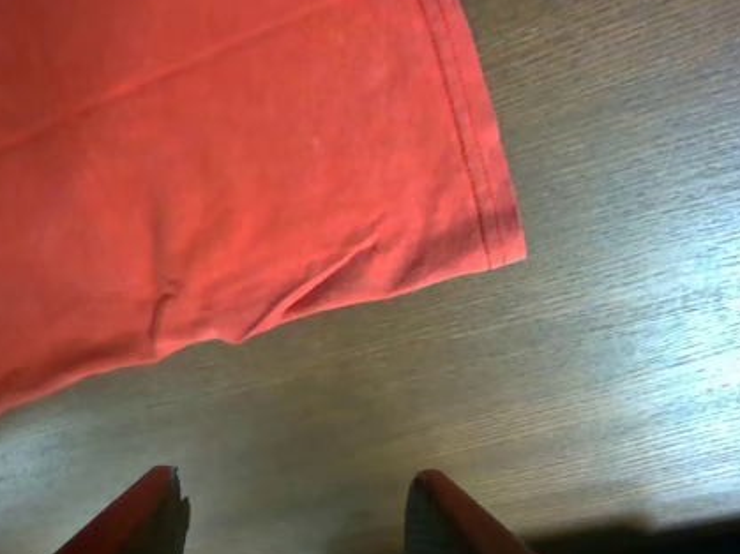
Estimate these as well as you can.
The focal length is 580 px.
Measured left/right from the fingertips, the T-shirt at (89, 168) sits 9.5 centimeters left.
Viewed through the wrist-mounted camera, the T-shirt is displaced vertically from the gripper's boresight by 1.2 centimeters up.
